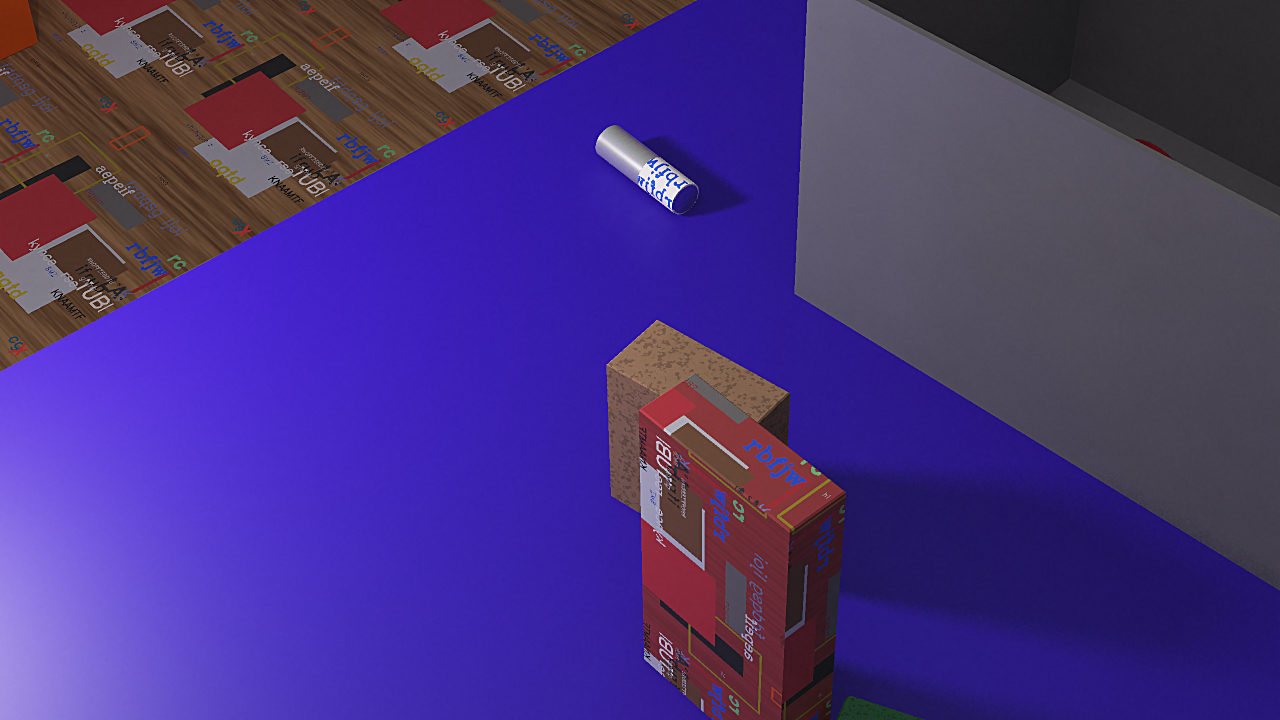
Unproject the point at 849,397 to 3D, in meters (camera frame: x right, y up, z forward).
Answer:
(0.113, -0.020, 1.284)

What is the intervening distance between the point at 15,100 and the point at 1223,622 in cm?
178.7

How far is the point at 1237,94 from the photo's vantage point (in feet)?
4.517

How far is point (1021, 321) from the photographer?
1214 mm

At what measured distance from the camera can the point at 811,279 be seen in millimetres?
1322

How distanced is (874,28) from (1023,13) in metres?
0.233

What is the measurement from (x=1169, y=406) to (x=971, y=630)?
147 mm

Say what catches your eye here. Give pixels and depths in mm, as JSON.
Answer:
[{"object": "box", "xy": [736, 560], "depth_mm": 1035}]

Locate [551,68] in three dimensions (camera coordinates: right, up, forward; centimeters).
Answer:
(-9.8, 32.3, 264.0)

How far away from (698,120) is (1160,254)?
0.403 m

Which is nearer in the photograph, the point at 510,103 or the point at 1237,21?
the point at 1237,21

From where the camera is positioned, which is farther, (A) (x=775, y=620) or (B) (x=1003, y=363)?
(B) (x=1003, y=363)

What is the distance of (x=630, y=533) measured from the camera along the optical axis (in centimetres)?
122.0

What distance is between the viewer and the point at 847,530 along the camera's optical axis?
121.9cm

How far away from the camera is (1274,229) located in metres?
1.056

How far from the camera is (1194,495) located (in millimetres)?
1193

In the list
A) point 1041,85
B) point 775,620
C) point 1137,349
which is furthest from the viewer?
point 1041,85

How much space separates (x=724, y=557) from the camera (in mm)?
1042
